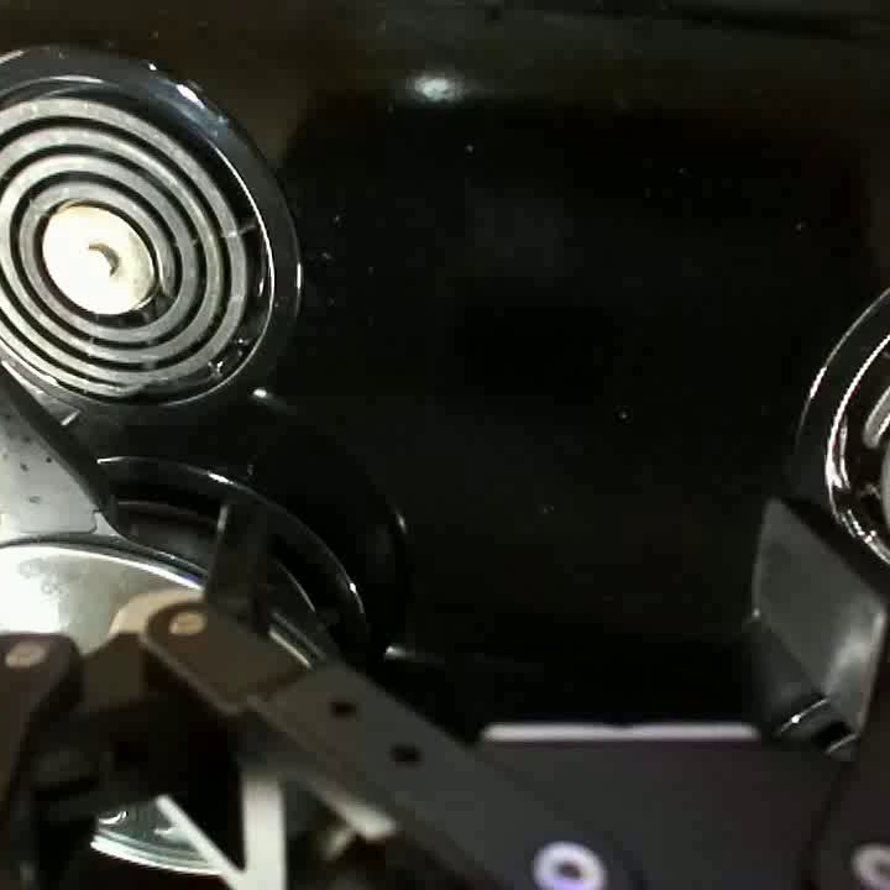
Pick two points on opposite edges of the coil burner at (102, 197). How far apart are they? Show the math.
Real span ≈ 17.3 cm
Endpoints: (38, 49), (190, 402)
Span in pixels = sqrt((190 - 38)^2 + (402 - 49)^2) = 384 px
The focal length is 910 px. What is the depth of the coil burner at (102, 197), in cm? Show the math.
Distance from the camera = focal length * real span / span in pixels = 910 * 17.3 / 384 = 41.0 cm
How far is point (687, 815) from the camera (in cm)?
8.6
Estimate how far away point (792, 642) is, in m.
0.15
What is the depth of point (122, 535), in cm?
43.7
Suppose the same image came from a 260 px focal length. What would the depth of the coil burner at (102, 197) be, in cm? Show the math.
Distance from the camera = focal length * real span / span in pixels = 260 * 17.3 / 384 = 11.7 cm
